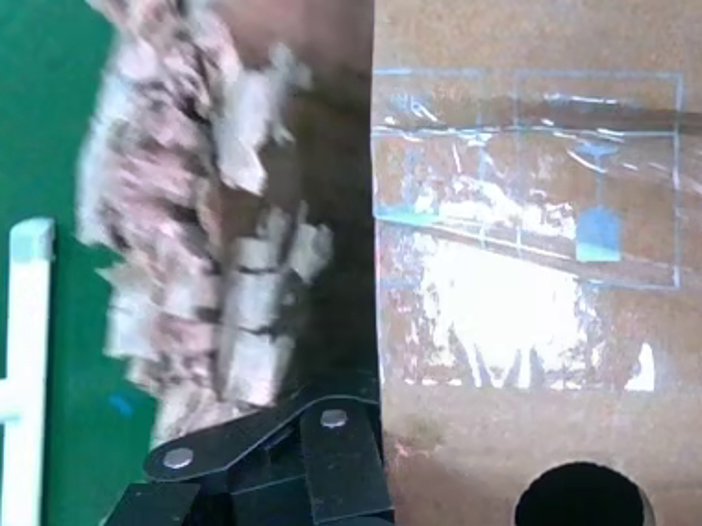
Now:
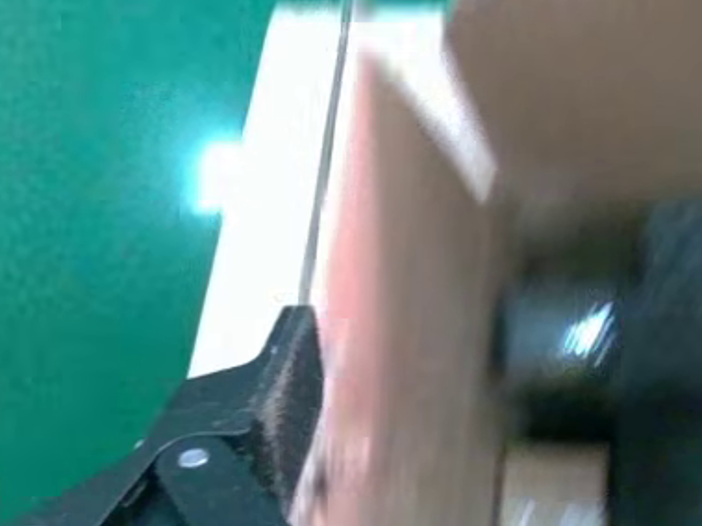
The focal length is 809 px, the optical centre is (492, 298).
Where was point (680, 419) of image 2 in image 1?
out of view
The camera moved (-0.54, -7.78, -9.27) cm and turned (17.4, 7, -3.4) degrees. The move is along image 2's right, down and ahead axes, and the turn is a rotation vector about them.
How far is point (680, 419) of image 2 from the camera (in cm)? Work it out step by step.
Match in image 1: out of view, so can't triangulate
Depth ≈ 36.9 cm
